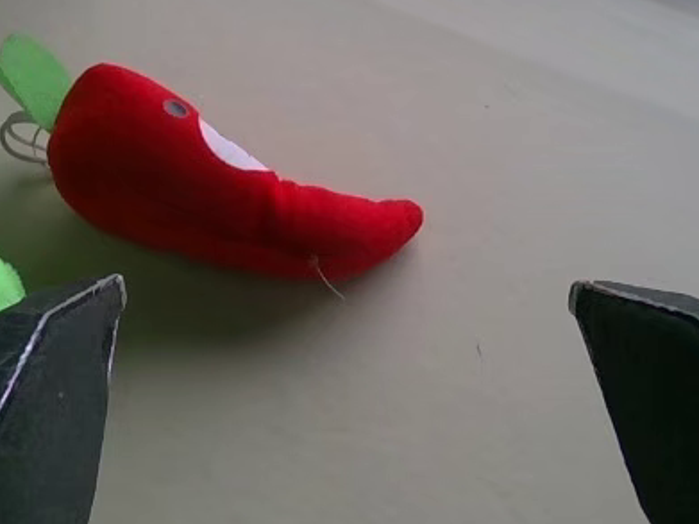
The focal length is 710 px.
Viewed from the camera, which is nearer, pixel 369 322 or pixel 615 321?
pixel 615 321

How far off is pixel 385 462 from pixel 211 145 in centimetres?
9.1

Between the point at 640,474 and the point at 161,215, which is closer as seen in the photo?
the point at 640,474

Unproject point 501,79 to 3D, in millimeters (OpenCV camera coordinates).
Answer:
(53, -64, 250)

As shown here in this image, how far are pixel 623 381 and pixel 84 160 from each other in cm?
13.9

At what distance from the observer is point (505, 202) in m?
0.221

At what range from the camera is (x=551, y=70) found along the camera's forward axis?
256 mm

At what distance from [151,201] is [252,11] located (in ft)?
0.339

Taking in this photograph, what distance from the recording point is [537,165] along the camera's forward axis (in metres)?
0.231

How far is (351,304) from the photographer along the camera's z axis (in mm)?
196

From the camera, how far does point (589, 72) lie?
0.258m

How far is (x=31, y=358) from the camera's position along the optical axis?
6.9 centimetres

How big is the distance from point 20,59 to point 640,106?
209 millimetres

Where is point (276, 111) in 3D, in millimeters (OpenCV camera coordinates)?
(-24, -48, 225)

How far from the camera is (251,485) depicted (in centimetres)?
16.8

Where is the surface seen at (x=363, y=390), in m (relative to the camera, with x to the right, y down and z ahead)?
(0.003, 0.033, 0.184)

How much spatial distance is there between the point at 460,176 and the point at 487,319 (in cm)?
4.9

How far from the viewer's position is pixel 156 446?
0.554 feet

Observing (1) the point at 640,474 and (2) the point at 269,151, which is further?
(2) the point at 269,151

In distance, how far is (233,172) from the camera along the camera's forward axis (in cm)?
18.2

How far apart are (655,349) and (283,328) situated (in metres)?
0.116

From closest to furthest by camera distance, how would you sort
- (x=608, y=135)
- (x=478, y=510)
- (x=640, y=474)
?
(x=640, y=474) < (x=478, y=510) < (x=608, y=135)

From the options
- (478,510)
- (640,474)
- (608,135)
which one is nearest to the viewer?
(640,474)
